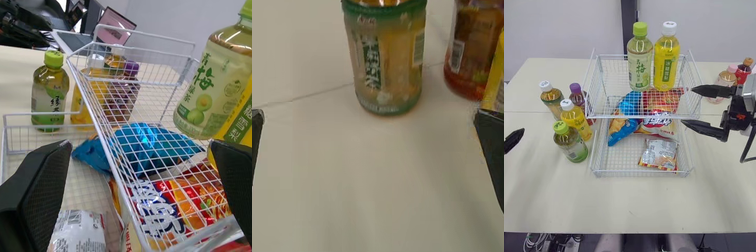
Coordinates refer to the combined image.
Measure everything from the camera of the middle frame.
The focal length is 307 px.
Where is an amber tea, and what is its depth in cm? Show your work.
Location: (387, 39)
Edges: (343, 15), (425, 20)
Size in the image = sqrt((425 - 343)**2 + (20 - 15)**2) = 82 px
Real size ~ 6.0 cm
Depth = focal length * real size / size in the image = 307 * 6.0 / 82 = 22.5 cm
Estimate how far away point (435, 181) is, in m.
0.23
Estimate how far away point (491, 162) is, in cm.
9.1
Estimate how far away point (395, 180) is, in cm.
23.2
